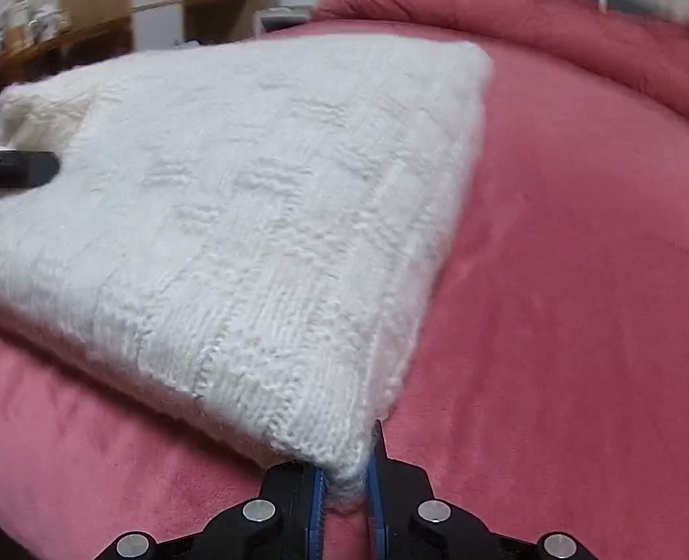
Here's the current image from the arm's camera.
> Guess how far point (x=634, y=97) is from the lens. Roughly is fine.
approximately 81 centimeters
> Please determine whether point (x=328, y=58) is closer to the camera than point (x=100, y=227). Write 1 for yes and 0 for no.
0
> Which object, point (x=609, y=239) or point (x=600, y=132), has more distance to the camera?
point (x=600, y=132)
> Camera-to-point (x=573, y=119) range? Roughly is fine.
approximately 41 centimeters
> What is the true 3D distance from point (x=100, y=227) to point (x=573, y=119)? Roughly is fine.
approximately 49 centimeters
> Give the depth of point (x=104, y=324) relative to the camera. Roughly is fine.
approximately 11 centimeters
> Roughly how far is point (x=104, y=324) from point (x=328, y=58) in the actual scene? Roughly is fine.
approximately 18 centimeters
